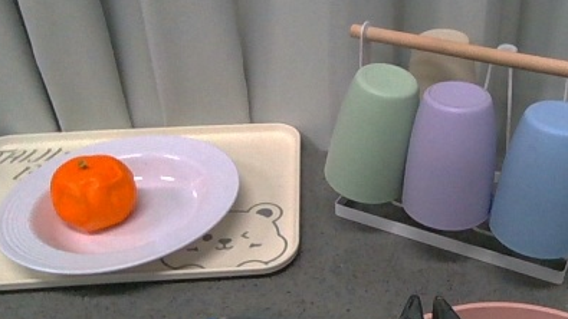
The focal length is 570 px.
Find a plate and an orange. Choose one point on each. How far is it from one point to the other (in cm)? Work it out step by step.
Plate: at (186, 178), depth ≈ 62.2 cm
Orange: at (94, 188), depth ≈ 52.7 cm
Gap across the image ≈ 5.7 cm
Depth gap = 62.2 − 52.7 = 9.5 cm
Straight-line distance = √(gap across the image² + depth gap²) = √(5.7² + 9.5²) = 11.1 cm
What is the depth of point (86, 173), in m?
0.533
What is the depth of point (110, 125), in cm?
70.9
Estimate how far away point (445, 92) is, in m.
0.456
